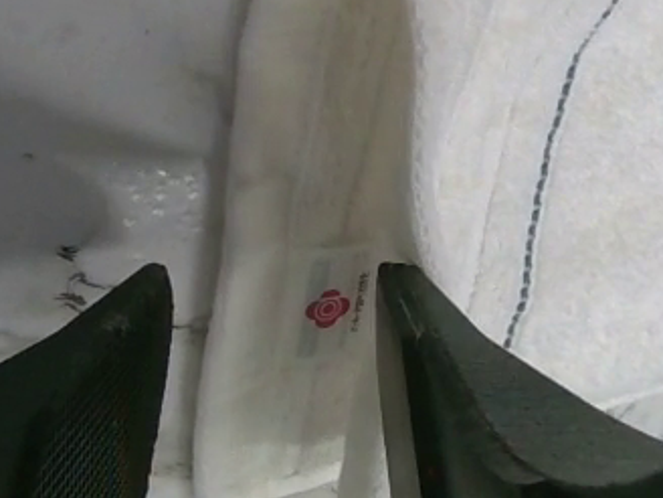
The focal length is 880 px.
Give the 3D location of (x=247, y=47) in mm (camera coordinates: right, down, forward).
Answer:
(-14, -34, 146)

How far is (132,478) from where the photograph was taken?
11.7cm

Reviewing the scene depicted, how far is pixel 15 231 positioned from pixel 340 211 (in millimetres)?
59

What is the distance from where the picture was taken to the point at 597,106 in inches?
7.26

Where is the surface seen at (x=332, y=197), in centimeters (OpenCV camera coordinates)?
(0.0, -1.0, 16.6)

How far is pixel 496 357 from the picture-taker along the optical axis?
0.102 meters

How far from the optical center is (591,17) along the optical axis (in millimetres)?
167

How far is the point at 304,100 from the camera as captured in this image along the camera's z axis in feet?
0.505

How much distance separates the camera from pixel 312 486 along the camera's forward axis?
0.214 m

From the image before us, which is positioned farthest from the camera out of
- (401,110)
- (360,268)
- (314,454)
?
(314,454)

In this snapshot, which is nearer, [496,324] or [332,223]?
[332,223]

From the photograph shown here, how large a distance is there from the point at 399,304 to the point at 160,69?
5.6 centimetres

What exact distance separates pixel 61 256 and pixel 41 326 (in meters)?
0.015

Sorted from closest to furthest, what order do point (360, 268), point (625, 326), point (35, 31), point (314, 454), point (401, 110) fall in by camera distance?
point (35, 31) → point (401, 110) → point (360, 268) → point (314, 454) → point (625, 326)

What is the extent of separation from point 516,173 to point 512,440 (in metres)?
0.113

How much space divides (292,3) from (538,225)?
82mm

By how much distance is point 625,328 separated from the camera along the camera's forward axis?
9.23 inches

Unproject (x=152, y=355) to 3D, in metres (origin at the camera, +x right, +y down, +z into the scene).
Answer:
(-0.026, 0.015, 0.128)

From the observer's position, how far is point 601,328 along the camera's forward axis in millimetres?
228

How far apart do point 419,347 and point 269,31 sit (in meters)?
0.065

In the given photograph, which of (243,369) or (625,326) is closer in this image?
(243,369)

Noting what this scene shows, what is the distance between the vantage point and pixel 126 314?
0.115 m

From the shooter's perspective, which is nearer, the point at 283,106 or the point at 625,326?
the point at 283,106
